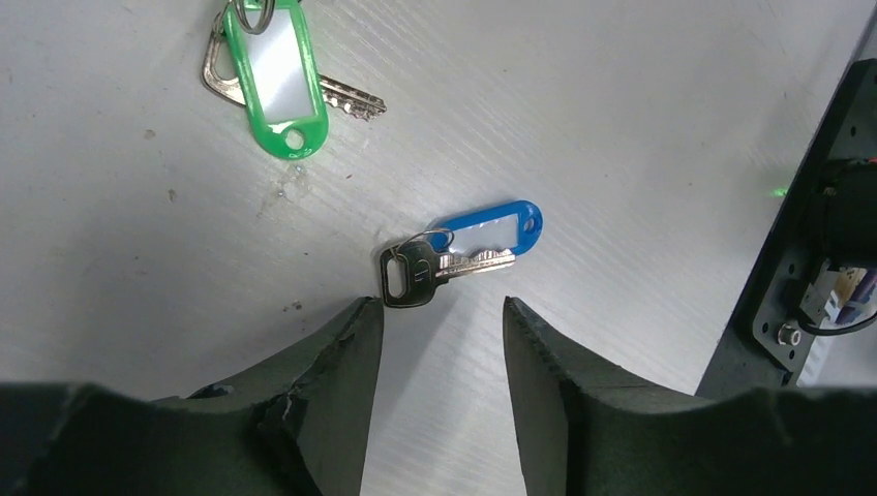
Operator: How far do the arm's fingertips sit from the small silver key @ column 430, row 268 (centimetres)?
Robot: 2.0
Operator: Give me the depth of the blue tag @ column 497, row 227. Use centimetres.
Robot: 17.0
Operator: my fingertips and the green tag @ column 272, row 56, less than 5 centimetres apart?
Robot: Nope
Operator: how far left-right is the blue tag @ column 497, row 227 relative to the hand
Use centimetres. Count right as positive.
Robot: 2.1
